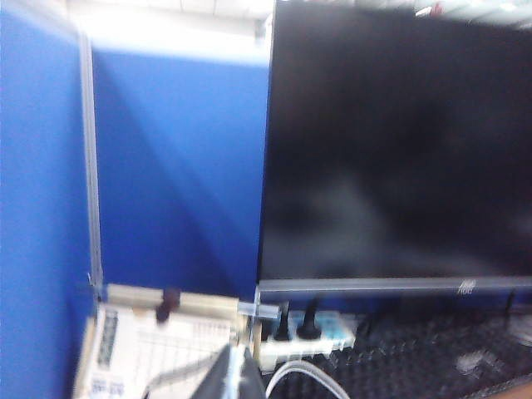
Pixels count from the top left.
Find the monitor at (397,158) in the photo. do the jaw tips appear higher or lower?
lower
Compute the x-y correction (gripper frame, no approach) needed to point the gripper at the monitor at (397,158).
right 165 mm / down 107 mm
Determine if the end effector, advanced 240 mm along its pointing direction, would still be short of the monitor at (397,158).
yes
